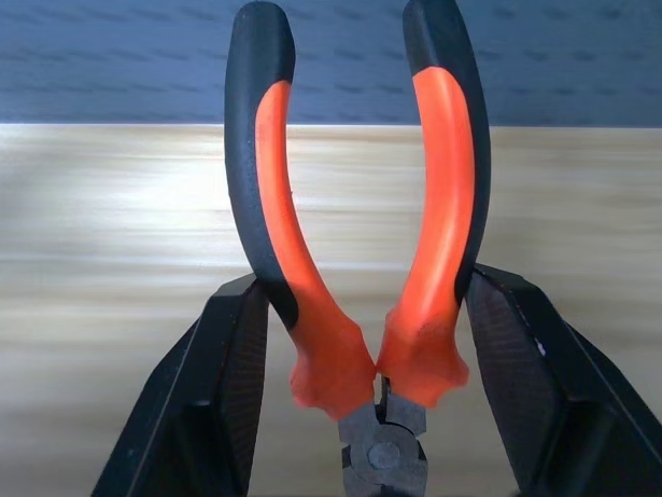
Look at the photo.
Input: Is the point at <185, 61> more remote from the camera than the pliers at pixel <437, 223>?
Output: Yep.
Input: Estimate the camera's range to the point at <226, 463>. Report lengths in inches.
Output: 2.6 inches or so.
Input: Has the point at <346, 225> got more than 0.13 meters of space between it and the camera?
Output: Yep.
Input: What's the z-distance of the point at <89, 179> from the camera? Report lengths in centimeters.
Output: Estimated at 26.8 centimeters.
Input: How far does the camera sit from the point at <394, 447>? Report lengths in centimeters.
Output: It's about 8.7 centimeters away.
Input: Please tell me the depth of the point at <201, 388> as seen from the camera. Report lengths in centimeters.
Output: It's 6.3 centimeters away.
